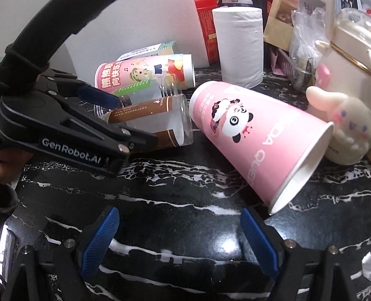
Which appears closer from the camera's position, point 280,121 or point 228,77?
point 280,121

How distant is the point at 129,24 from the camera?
26.6 centimetres

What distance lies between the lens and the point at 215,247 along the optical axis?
5.31 inches

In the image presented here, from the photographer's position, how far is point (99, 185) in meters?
0.205

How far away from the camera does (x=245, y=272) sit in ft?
0.374

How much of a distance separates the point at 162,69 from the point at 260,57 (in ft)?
0.520

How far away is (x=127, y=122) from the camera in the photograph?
17.7 cm

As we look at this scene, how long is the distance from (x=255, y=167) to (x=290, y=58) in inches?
9.23

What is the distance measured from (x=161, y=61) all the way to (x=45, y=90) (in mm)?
197

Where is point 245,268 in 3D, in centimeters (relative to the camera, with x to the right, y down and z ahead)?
(5.3, 10.2, 11.6)

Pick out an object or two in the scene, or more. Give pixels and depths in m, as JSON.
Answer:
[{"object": "brown cup", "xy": [152, 123], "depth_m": 0.173}]

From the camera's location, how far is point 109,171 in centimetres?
9.9

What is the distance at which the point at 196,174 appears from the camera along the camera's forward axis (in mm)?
186

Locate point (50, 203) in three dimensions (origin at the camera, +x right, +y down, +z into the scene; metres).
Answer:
(-0.219, 0.083, 0.204)

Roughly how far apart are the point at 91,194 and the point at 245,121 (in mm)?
202

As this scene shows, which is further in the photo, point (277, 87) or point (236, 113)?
point (277, 87)

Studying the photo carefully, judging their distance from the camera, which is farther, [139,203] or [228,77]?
[228,77]

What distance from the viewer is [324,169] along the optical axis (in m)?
0.150
